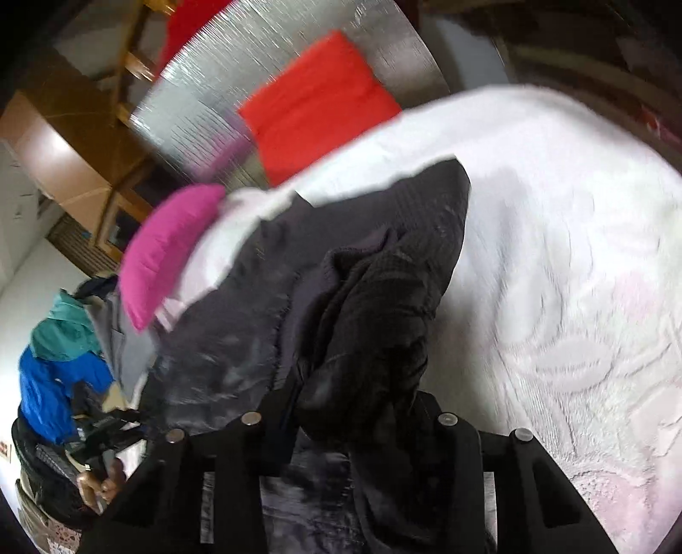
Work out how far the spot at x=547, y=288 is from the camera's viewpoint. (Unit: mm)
132 mm

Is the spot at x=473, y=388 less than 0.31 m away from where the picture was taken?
yes

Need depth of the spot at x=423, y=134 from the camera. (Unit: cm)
32.5 cm

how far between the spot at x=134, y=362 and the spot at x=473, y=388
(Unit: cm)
82.9 cm

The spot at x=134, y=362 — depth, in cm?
57.1 cm

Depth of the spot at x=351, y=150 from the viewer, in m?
0.441 m

